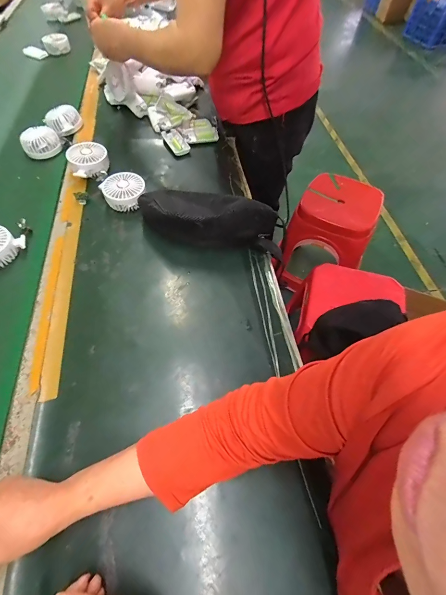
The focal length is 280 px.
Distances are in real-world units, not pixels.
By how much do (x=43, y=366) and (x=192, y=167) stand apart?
544mm

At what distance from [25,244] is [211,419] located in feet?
1.604

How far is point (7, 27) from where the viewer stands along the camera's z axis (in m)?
1.166

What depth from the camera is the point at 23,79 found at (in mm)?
931

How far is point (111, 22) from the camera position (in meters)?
0.568

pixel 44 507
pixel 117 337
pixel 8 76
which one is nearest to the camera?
pixel 44 507

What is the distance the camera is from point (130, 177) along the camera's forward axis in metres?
0.599

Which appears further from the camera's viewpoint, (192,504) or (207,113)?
(207,113)

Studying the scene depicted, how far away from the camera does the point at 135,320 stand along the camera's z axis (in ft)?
1.566

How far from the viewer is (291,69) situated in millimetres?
604

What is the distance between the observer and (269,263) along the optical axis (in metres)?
0.555

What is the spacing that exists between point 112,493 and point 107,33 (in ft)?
2.722

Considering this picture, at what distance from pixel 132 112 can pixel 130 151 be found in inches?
5.55

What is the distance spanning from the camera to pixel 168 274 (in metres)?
0.534

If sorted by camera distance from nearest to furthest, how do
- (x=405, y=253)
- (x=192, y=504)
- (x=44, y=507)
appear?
1. (x=44, y=507)
2. (x=192, y=504)
3. (x=405, y=253)

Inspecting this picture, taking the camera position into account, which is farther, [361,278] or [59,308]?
[361,278]

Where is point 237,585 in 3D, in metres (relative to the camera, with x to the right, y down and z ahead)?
(0.017, 0.338, 0.327)

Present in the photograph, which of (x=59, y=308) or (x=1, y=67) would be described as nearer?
(x=59, y=308)

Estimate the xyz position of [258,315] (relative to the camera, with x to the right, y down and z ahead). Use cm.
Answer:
(6.3, 3.2, 49.2)

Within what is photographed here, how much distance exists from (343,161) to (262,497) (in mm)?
2047

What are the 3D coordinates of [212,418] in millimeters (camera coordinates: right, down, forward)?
(-13, 148, 342)

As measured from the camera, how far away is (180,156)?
70.9 centimetres

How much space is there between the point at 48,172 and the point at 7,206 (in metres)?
0.125
